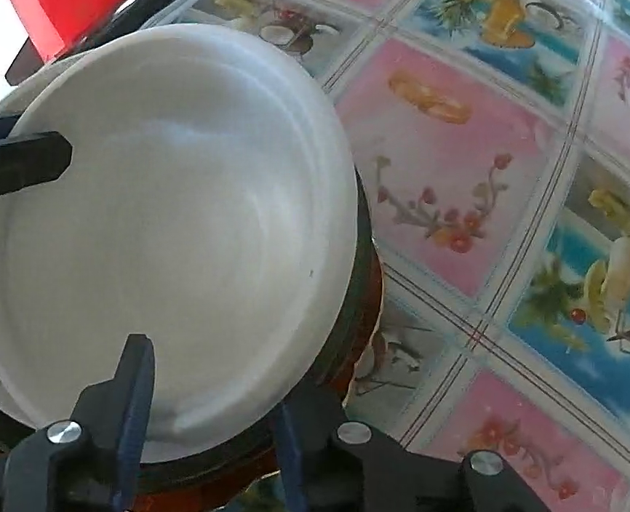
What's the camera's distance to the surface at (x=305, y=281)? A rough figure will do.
104 mm
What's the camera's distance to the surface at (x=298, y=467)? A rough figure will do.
78 mm
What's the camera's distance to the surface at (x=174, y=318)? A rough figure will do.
140 mm
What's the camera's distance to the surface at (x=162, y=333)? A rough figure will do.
138 mm
